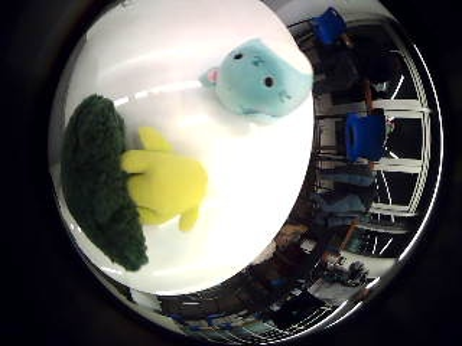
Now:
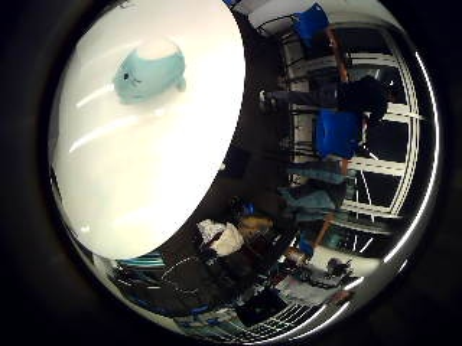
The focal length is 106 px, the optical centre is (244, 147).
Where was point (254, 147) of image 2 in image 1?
hidden
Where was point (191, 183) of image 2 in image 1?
[284, 204]
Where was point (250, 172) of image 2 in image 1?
hidden
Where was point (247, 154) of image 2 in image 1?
hidden
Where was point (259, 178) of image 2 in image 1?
hidden
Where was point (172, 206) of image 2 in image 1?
[265, 231]
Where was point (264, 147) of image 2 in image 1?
hidden
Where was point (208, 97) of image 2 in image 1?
[296, 116]
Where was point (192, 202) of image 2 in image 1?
[281, 222]
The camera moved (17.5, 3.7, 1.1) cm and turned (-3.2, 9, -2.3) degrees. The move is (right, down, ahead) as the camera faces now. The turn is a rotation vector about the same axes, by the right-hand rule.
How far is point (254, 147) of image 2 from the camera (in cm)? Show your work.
Match in image 1: hidden, so can't triangulate
Depth by eye ~ 133.6 cm
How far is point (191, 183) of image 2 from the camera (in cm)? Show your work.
Match in image 1: (284, 204)
Lens distortion: too large to triangulate
Depth by eye ~ 22.6 cm
